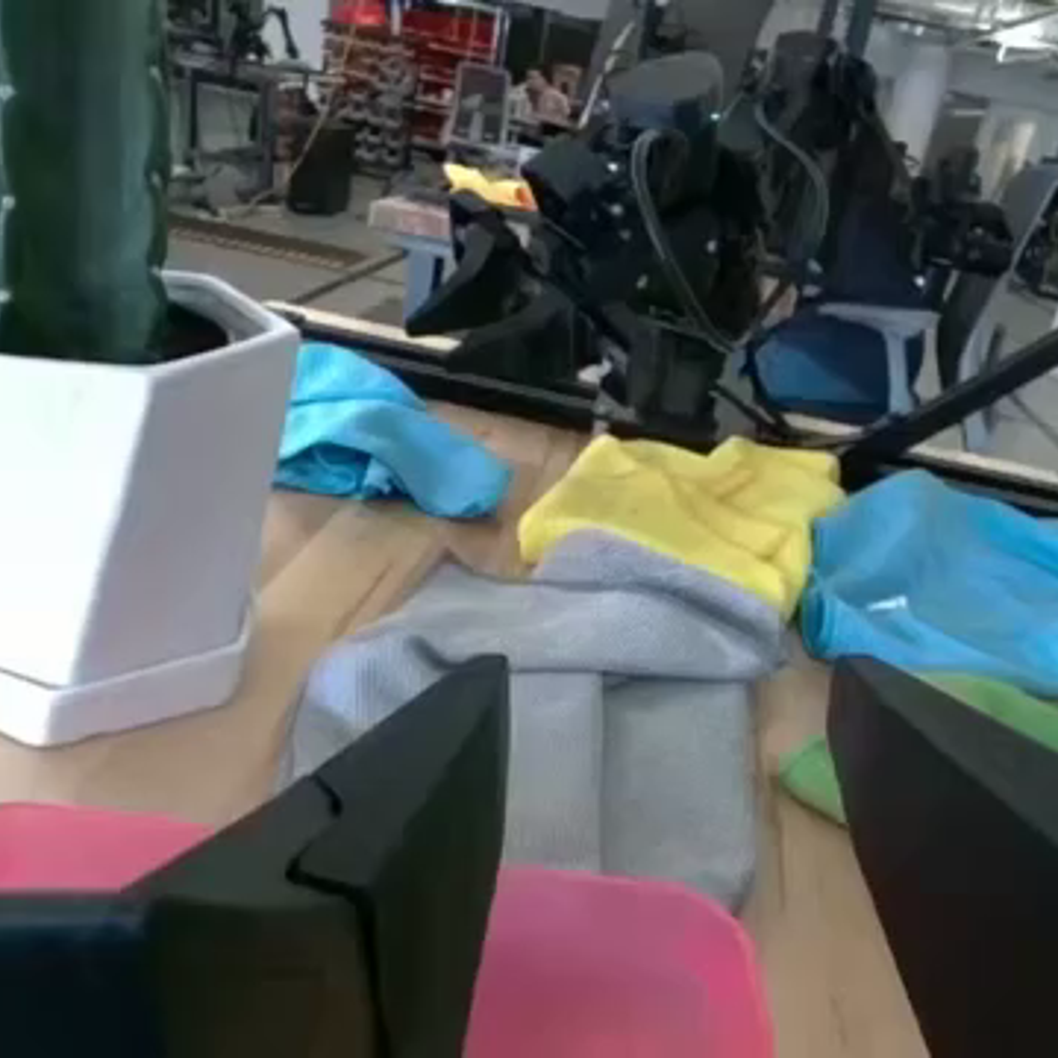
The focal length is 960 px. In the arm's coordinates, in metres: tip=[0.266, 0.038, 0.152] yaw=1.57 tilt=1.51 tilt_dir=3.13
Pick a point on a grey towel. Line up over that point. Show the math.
Grey towel: pixel (562, 692)
Where the gripper would land: below the picture
Error right in the picture: about 0.003 m
Error up in the picture: about 0.237 m
Picture right, in the arm's axes = (cos(yaw), sin(yaw)) = (cos(1.57), sin(1.57)) = (0.001, 1.000)
Picture up, in the arm's axes = (-sin(yaw), cos(yaw)) = (-1.000, 0.001)
Move = error right * picture right + error up * picture up = 0.003 * (0.001, 1.000) + 0.237 * (-1.000, 0.001) = (-0.237, 0.003) m
Goal = tip + move = (0.266, 0.038) + (-0.237, 0.003) = (0.029, 0.041) m
Length of the move = sqrt((-0.237)^2 + 0.003^2) = 0.237 m
Lined up before the move (within 0.02 m)? 0.237 >= 0.02, so no
